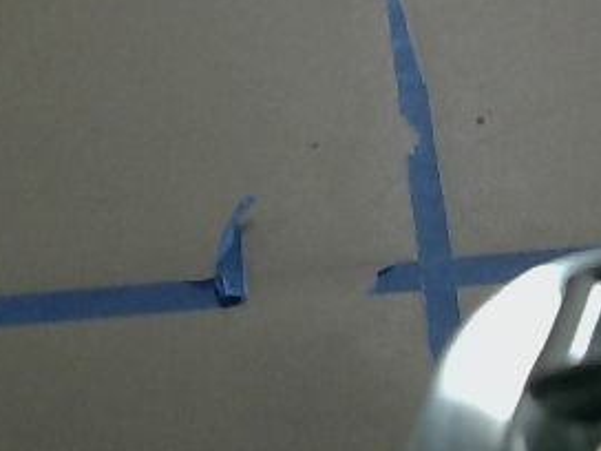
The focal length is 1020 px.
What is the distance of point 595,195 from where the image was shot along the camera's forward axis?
31.1 cm

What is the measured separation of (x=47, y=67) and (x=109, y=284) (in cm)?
9.2

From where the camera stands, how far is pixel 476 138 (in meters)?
0.327

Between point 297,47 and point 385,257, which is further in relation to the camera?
point 297,47

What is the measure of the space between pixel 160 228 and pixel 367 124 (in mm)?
74

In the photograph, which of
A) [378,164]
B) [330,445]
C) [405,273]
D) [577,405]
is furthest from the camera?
[378,164]

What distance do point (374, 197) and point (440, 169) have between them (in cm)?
2.4

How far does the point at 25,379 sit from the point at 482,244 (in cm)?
13.1

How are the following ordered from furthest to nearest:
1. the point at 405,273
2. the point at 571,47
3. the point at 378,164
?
the point at 571,47
the point at 378,164
the point at 405,273

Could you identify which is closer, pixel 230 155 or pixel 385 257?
pixel 385 257

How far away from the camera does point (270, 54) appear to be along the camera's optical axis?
0.355 meters

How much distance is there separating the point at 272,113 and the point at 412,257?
0.072 metres

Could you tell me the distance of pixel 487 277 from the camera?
297 millimetres

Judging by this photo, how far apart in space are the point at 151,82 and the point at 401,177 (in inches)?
3.64

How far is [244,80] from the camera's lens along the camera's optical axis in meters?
0.348

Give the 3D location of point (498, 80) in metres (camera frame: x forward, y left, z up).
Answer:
(0.341, -0.067, 0.049)

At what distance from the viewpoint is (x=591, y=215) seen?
306 mm

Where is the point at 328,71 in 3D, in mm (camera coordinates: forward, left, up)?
(348, -9, 52)

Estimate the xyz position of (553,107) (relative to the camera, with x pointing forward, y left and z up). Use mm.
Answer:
(333, -84, 39)

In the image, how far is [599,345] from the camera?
0.155 meters

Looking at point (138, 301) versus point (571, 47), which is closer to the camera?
point (138, 301)

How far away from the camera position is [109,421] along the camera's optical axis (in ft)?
0.922

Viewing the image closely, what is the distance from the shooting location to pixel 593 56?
345 mm
